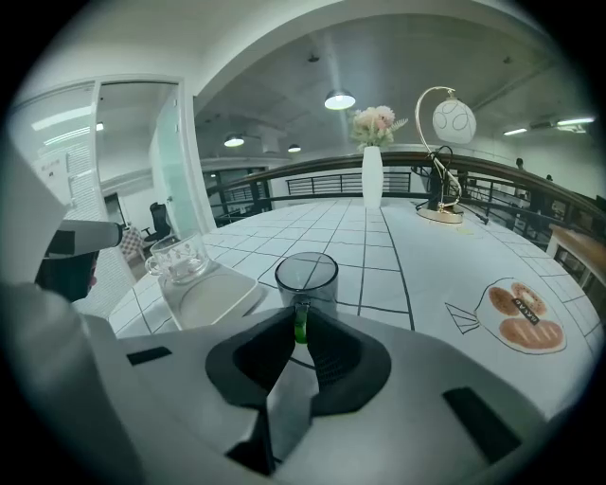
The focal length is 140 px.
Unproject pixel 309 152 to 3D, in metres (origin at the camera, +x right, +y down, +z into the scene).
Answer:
(0.213, -3.190, 4.771)

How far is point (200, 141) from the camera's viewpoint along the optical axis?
9.133ft

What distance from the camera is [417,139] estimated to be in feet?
10.519

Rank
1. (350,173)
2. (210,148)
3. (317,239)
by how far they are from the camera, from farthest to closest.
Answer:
(350,173) > (210,148) > (317,239)

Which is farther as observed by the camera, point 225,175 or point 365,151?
point 225,175

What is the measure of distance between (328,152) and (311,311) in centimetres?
543.6

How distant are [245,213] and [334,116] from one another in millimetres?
4126

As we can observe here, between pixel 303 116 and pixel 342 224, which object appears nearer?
pixel 342 224

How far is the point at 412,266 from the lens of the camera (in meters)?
0.167

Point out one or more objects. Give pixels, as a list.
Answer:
- globe lamp (454,121)
- smoky grey cup (307,275)
- clear cup (178,258)

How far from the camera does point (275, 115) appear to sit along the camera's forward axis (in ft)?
10.452

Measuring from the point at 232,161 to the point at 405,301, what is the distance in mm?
5190

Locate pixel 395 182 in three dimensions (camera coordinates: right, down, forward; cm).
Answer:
(319.1, -200.3, 427.6)

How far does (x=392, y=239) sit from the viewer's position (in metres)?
0.245

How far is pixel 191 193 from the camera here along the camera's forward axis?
125.0 cm

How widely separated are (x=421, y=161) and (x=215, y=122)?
4.247m

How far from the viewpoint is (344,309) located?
129 mm

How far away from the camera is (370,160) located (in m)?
0.406
